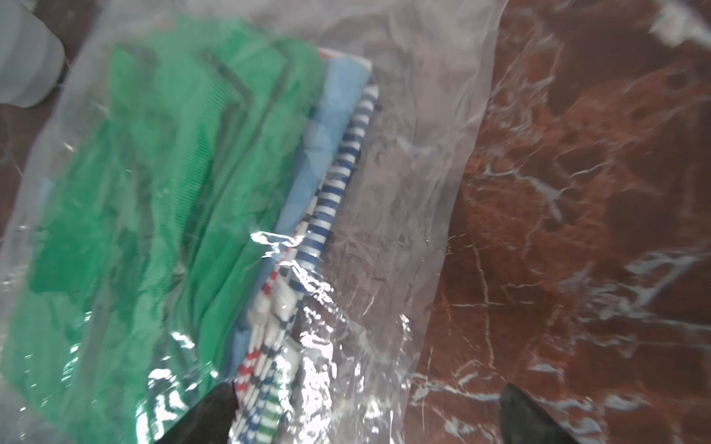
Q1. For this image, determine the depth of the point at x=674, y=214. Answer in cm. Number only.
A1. 15.0

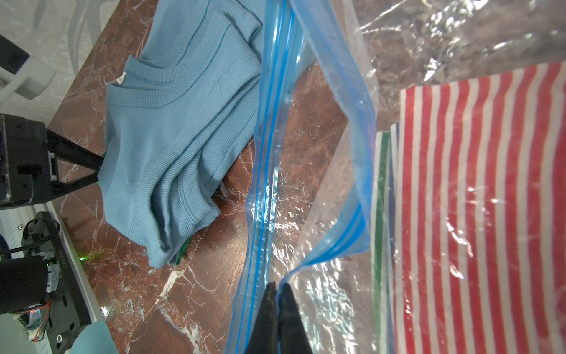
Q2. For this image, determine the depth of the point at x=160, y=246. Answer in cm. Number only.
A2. 18.3

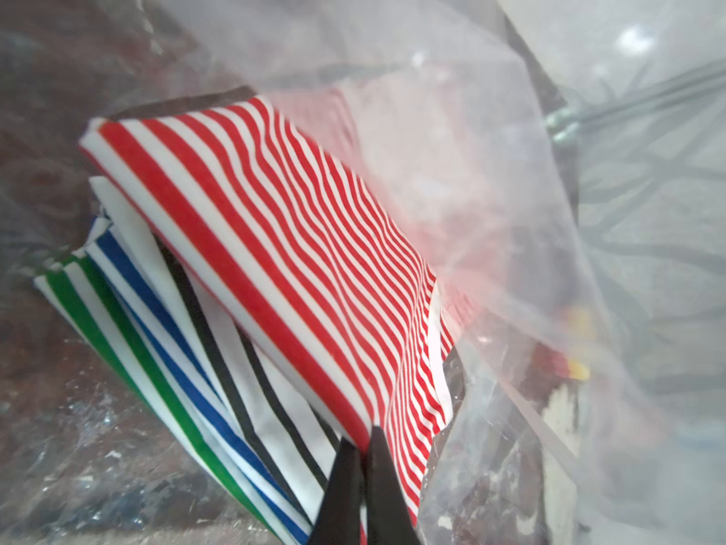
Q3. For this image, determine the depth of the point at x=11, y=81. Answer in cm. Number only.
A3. 11.8

